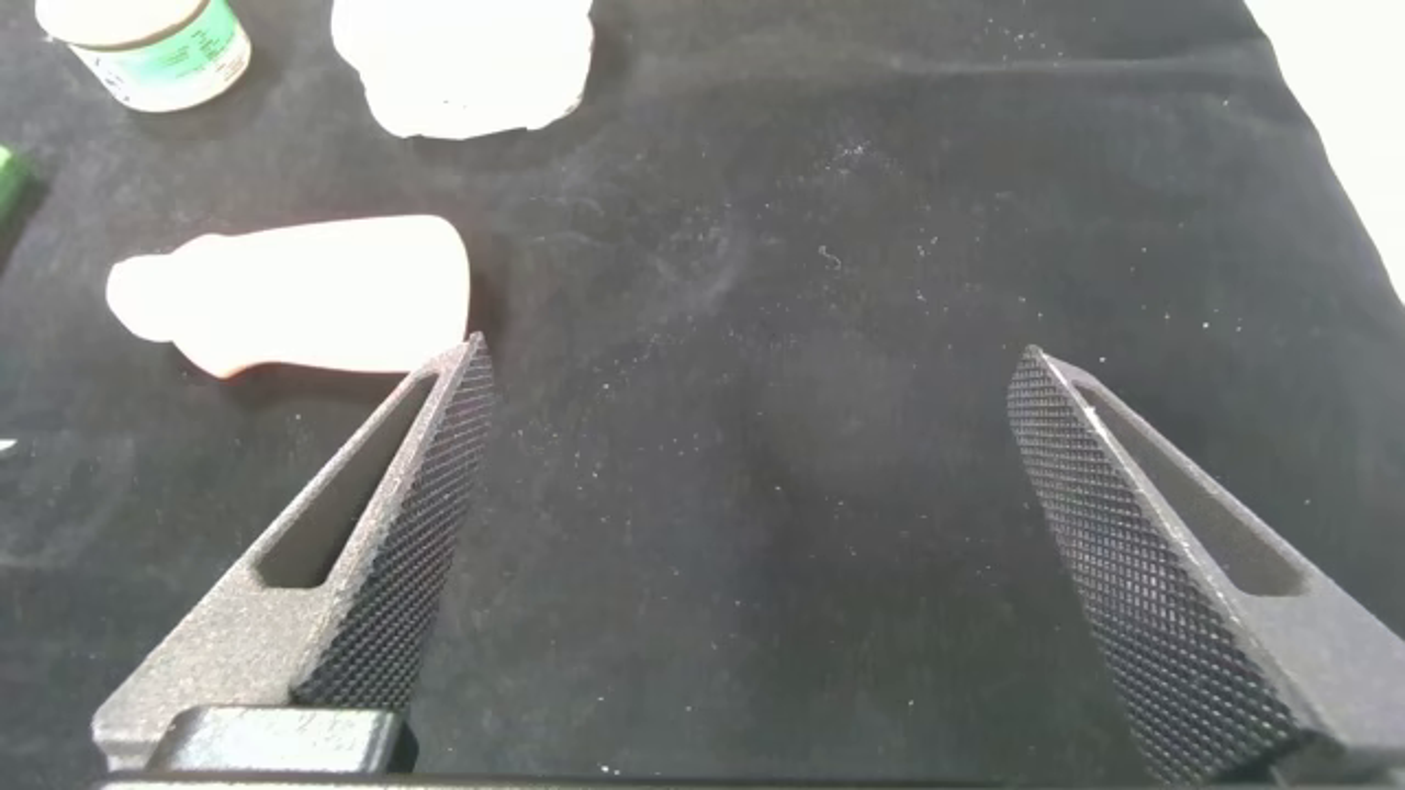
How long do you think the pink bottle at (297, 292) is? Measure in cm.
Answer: 12.6 cm.
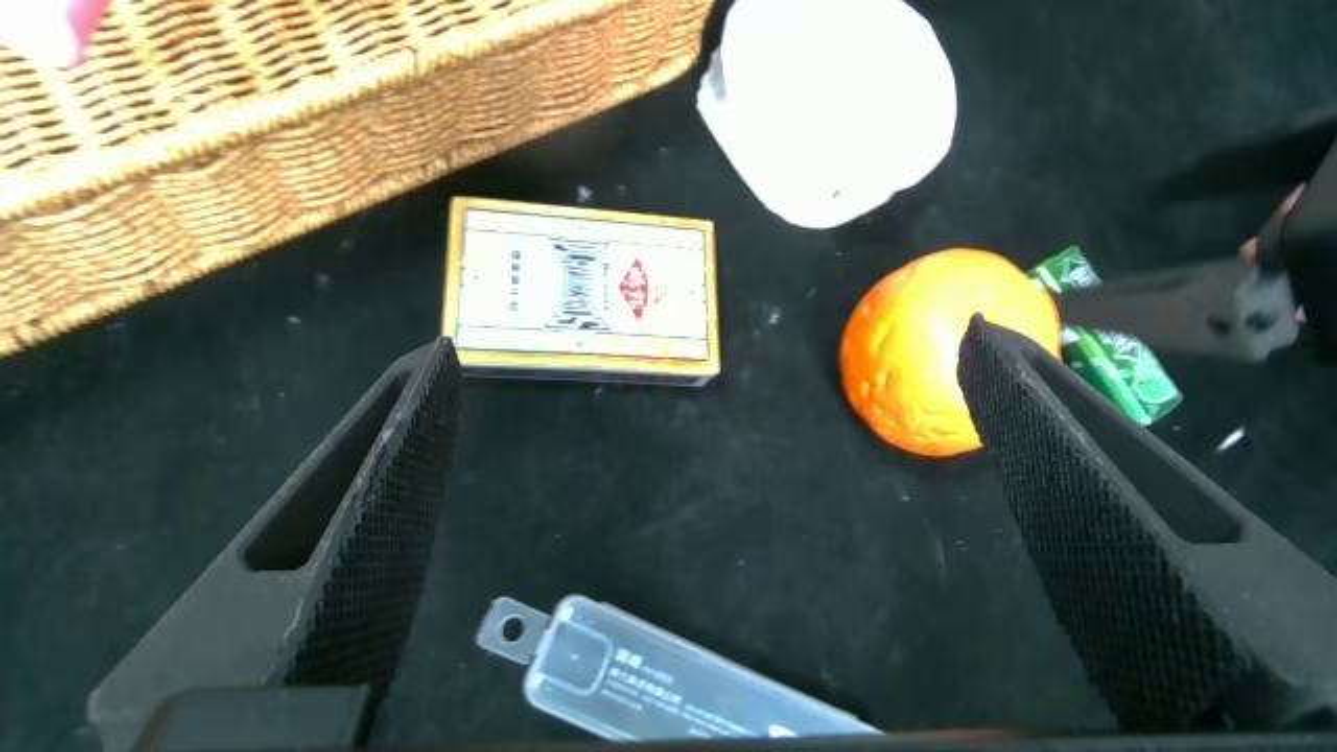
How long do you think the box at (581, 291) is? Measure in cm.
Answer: 9.7 cm.
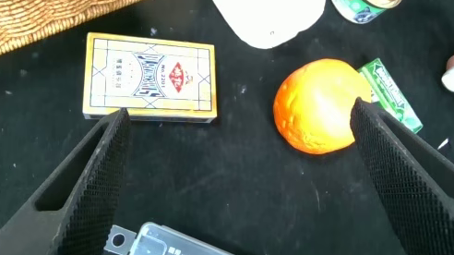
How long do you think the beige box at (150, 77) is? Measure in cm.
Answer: 9.5 cm.
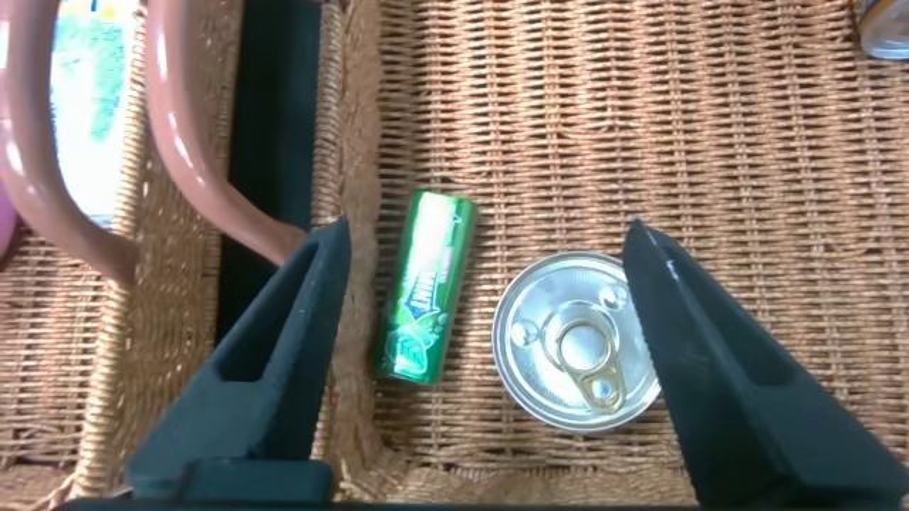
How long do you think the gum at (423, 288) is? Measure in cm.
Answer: 8.3 cm.
